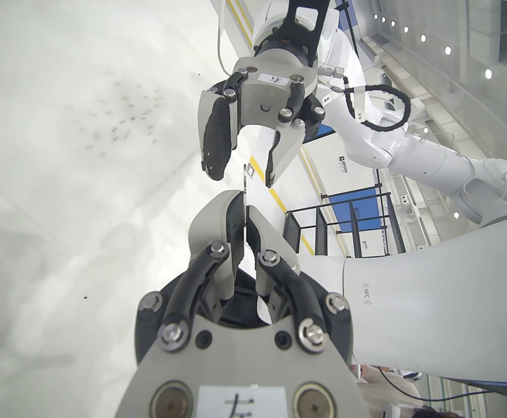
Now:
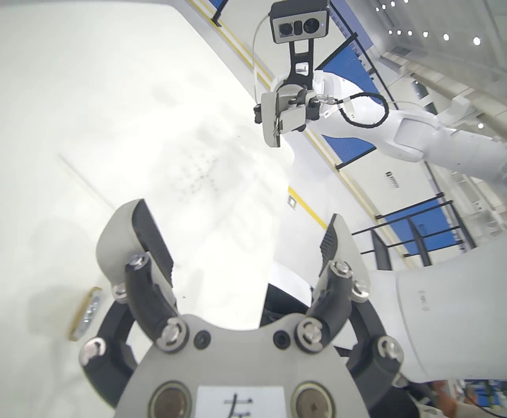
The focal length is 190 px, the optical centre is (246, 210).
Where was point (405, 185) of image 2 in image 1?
[352, 171]
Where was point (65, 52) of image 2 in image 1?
out of view
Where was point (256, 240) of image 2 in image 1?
hidden
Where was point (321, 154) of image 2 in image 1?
hidden
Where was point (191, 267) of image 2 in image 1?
[101, 252]
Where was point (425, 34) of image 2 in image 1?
[406, 29]
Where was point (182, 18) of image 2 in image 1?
out of view
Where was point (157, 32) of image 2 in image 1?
out of view
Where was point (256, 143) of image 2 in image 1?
hidden
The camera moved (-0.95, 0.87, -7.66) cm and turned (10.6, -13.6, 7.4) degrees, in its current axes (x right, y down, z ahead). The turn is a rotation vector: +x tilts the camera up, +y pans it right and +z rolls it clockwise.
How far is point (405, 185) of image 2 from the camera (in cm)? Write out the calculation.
Match in image 1: (352, 171)
Lens distortion: too large to triangulate
Depth: about 346.8 cm
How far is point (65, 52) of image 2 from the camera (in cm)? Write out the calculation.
Match in image 1: out of view, so can't triangulate
Depth: about 24.6 cm
